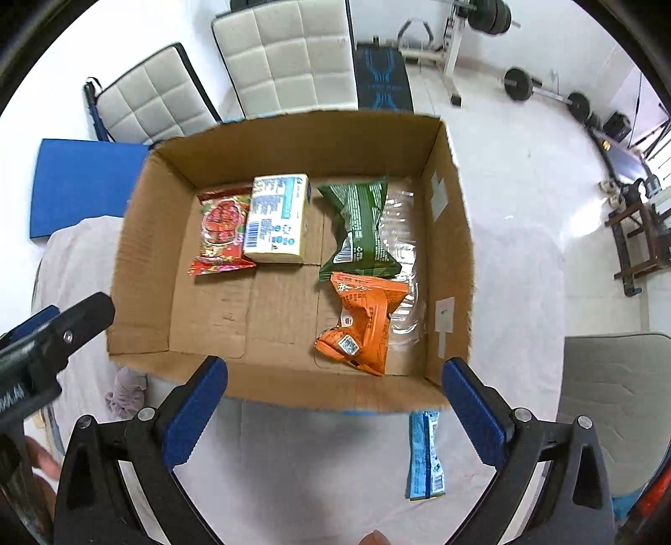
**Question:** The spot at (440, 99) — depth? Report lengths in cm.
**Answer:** 116.8 centimeters.

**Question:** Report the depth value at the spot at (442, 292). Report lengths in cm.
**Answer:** 21.8 centimeters.

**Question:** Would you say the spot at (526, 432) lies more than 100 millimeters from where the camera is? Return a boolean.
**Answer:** False

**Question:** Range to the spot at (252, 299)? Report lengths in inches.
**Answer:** 11.1 inches.

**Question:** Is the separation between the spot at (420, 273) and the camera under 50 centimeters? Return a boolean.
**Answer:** True

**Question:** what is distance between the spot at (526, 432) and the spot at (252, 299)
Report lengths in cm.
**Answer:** 27.6 centimeters.

